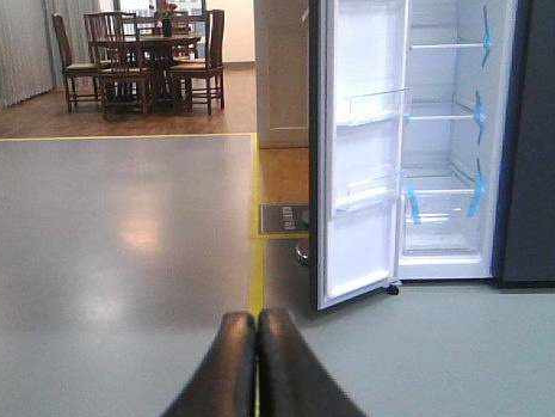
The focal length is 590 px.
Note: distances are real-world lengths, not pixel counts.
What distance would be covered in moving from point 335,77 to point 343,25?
147mm

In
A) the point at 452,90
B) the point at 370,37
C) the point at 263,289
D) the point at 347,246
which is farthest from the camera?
the point at 452,90

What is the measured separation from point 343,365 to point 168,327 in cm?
59.4

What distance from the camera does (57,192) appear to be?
136.80 inches

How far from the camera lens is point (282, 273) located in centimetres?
233.7

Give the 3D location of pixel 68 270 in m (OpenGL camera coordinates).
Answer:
(-0.858, -0.255, -2.407)

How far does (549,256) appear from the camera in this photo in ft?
6.977

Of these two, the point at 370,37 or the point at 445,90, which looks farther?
the point at 445,90

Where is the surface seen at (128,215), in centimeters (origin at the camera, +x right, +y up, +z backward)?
(-77.7, -3.8, -305.1)

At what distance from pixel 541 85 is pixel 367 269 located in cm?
81.5

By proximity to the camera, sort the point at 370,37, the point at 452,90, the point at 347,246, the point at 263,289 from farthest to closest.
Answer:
the point at 452,90, the point at 263,289, the point at 347,246, the point at 370,37

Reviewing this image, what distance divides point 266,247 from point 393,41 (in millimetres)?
1098

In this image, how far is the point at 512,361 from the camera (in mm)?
1741

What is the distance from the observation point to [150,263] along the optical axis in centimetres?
245.7

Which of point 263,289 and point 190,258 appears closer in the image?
point 263,289

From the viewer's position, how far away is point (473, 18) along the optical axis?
222.0cm

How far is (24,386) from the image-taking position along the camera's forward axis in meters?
1.661

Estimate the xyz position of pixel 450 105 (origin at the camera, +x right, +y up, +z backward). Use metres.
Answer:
(0.714, 0.425, -2.474)

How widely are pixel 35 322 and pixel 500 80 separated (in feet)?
5.823

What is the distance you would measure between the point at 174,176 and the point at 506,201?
2.231 m

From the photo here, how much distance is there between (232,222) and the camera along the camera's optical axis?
2.911 meters

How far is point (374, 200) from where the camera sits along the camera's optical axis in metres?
1.919

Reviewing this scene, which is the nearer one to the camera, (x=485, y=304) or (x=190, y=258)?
(x=485, y=304)
